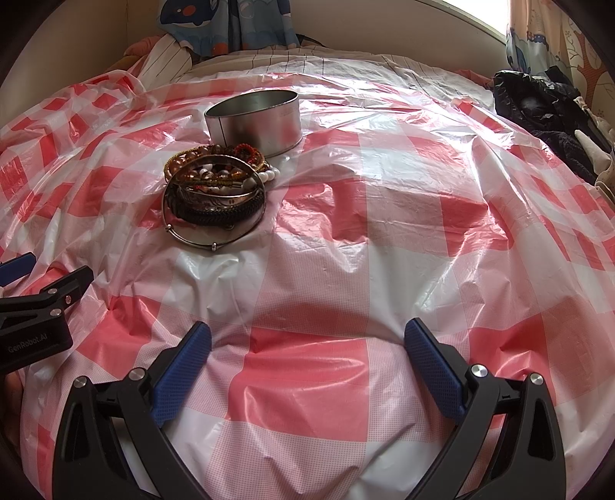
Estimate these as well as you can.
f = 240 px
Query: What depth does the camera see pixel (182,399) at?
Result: Pixel (182,399) sits 72 mm from the camera.
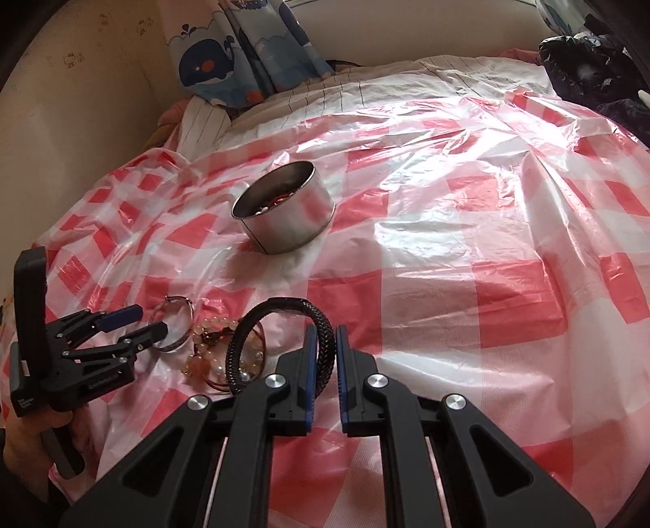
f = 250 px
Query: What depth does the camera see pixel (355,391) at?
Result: Pixel (355,391) sits 79 mm from the camera.
